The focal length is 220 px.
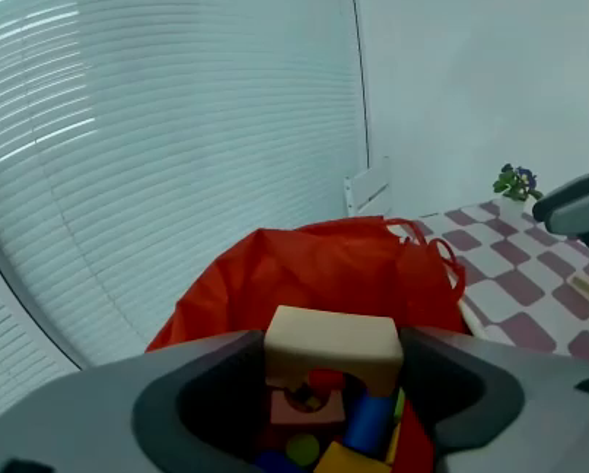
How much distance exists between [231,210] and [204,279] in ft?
1.348

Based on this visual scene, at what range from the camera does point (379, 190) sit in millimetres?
855

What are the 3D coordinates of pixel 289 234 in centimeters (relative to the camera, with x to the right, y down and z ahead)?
(-0.4, -0.2, 16.2)

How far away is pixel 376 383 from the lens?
0.078 meters

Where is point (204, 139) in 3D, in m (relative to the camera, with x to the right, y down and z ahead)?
(-0.200, -0.207, 0.448)

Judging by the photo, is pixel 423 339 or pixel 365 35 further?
pixel 365 35

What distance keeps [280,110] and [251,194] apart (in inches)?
9.46

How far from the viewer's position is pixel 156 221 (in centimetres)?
43.4

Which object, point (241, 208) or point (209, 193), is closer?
point (209, 193)

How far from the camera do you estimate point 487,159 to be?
66.6 centimetres

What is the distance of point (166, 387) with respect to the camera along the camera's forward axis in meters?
0.046

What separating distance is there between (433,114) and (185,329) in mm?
1089

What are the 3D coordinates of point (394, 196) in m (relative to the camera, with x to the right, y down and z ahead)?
(0.509, -0.205, 1.039)

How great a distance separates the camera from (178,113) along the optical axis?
1.301ft

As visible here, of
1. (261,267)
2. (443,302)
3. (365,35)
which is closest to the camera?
(443,302)

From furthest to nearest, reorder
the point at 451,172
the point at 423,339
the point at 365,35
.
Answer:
the point at 451,172 > the point at 365,35 > the point at 423,339

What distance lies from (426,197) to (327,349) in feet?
3.675

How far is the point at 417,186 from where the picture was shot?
3.200ft

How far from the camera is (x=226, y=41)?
15.46 inches

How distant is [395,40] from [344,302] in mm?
1141

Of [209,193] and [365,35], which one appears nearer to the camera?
[209,193]

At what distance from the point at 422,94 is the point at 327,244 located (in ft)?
3.316

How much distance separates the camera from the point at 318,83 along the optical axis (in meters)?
0.583
